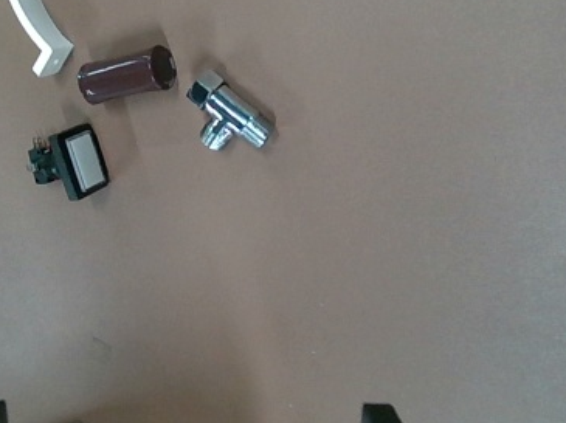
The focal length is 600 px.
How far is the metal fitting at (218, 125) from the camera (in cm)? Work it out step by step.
Physical size ≈ 3.9 cm
Endpoints: (203, 143), (242, 99)
Size in the image = sqrt((242 - 203)^2 + (143 - 99)^2) = 59 px
Depth = focal length * physical size / size in the image = 600 * 3.9 / 59 = 39.7 cm
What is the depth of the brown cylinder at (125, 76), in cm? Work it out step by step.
Physical size ≈ 6.7 cm
Endpoints: (79, 88), (174, 64)
Size in the image = sqrt((174 - 79)^2 + (88 - 64)^2) = 98 px
Depth = focal length * physical size / size in the image = 600 * 6.7 / 98 = 41.0 cm
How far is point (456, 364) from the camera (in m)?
0.402
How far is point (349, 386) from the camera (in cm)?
44.5
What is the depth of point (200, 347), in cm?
49.1
